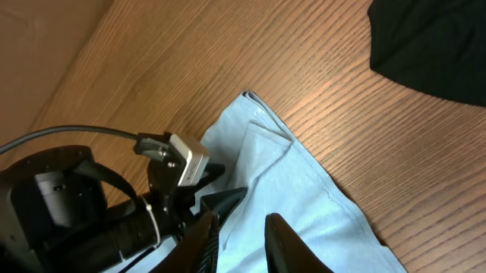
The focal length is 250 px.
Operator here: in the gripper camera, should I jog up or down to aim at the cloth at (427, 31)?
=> up
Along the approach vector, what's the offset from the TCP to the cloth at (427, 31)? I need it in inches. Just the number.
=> 8.0
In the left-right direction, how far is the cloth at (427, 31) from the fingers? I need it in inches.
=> right by 7.6
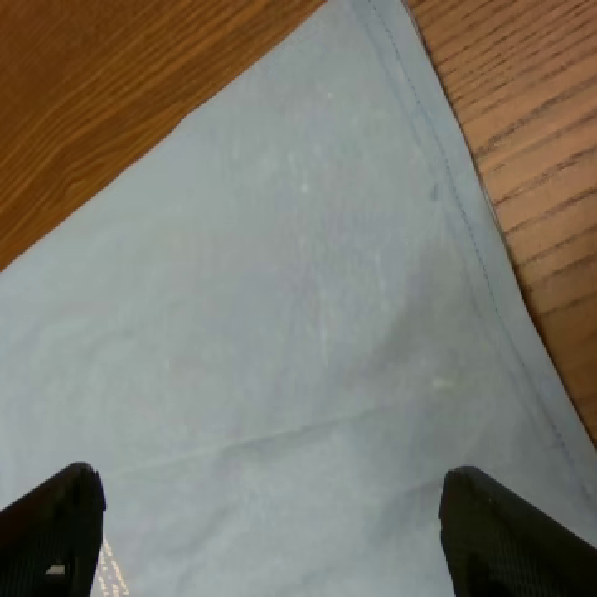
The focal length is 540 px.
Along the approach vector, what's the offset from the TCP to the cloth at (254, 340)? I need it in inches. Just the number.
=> 5.5
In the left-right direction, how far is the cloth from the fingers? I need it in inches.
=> left by 0.3
